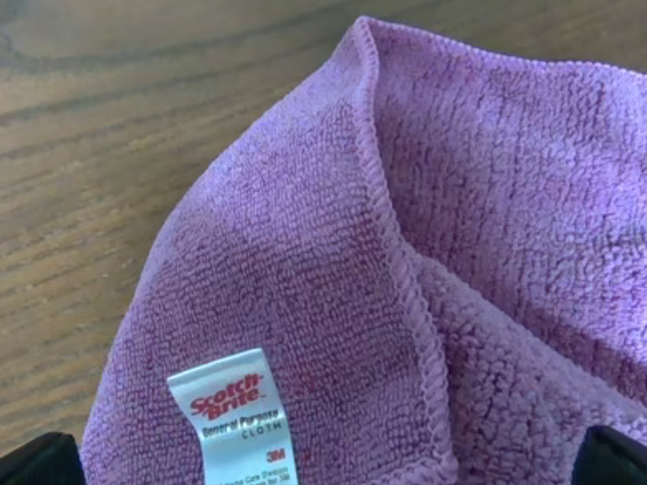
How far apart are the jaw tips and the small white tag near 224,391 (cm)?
2.8 cm, roughly.

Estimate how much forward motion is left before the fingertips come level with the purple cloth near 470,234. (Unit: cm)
7.8 cm along the approach axis.

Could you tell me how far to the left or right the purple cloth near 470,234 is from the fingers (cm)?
Probably 4.6 cm right.

